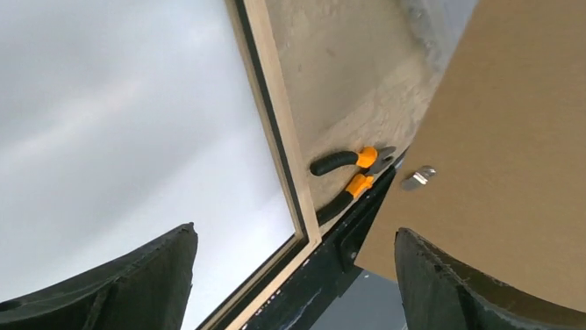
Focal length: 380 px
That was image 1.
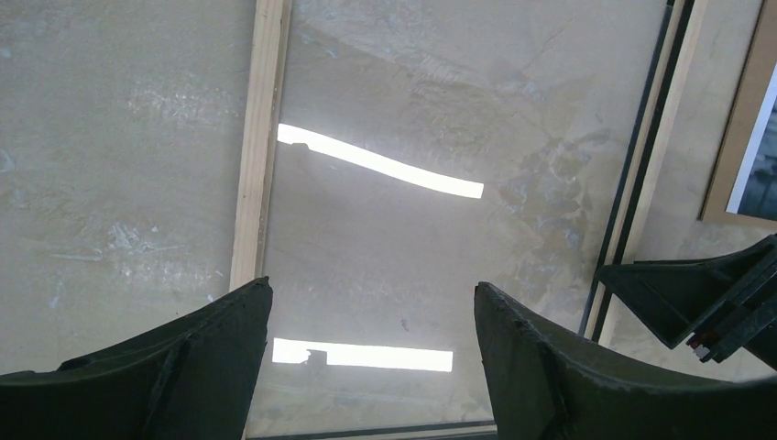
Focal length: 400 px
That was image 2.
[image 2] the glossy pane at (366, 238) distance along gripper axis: 4 inches
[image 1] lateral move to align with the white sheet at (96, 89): left 4 inches
